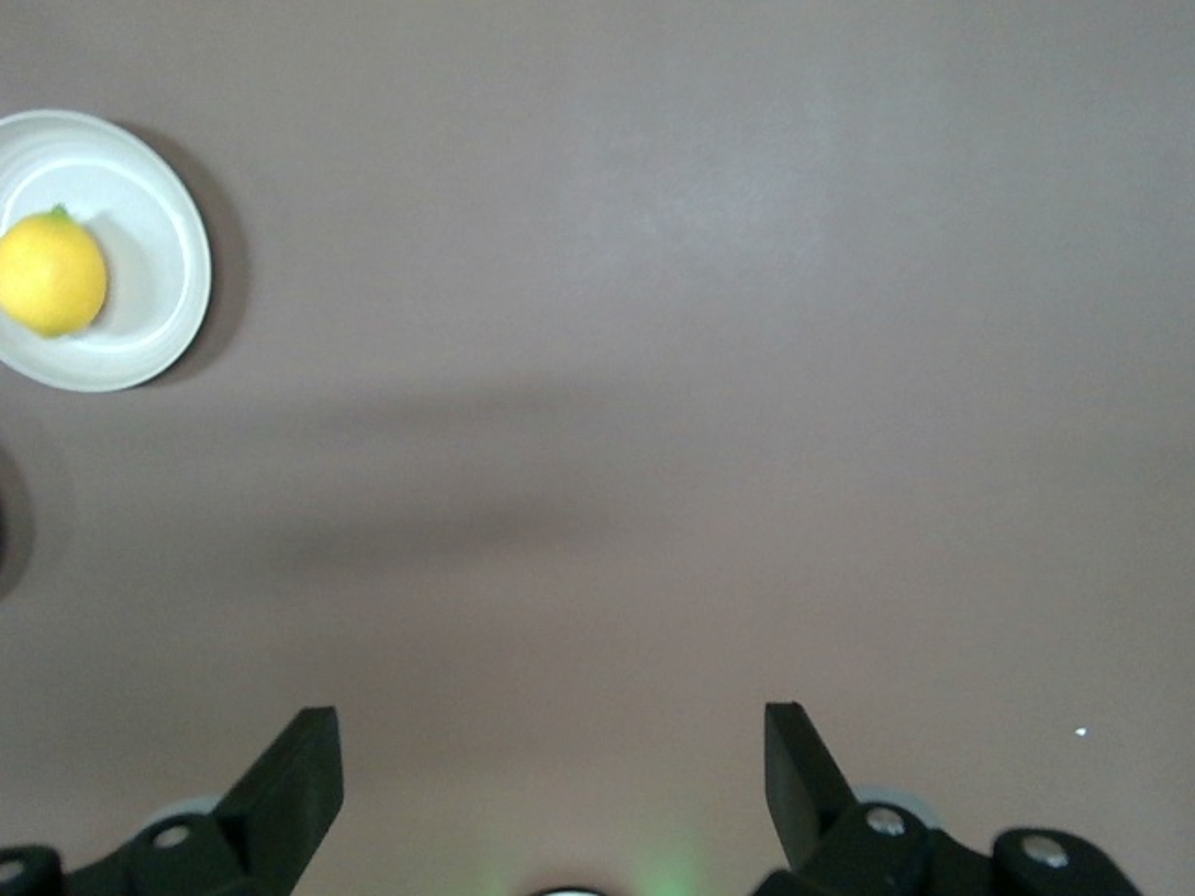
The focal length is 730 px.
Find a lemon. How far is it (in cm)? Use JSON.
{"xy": [51, 262], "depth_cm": 49.7}
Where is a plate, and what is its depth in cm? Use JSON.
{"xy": [71, 159], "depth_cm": 52.7}
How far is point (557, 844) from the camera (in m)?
0.679
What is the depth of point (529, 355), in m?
0.571
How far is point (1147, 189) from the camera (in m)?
0.544
